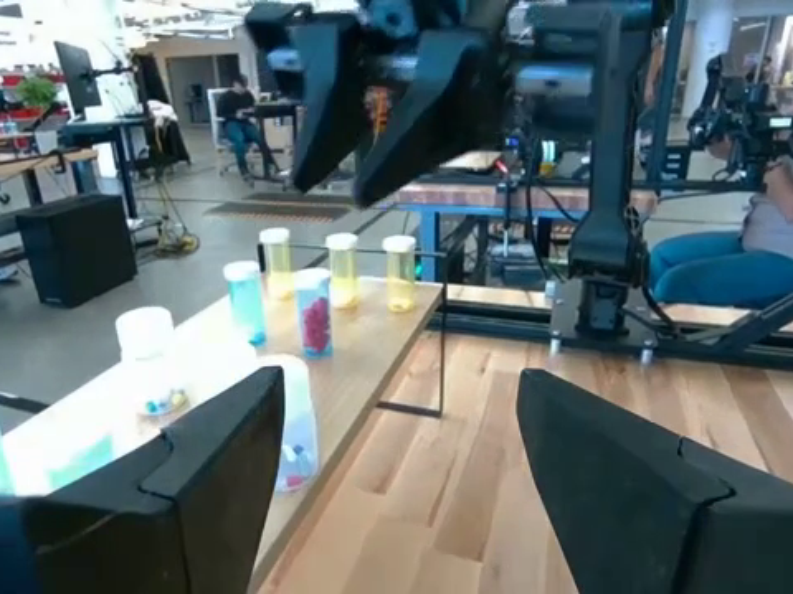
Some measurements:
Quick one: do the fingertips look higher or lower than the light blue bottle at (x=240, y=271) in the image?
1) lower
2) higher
1)
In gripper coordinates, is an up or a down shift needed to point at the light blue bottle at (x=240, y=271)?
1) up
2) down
2)
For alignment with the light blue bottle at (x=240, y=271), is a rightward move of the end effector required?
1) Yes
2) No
2)
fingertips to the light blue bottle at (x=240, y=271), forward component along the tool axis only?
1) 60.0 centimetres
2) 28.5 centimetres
2)
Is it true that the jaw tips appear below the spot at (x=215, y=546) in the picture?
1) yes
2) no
2)
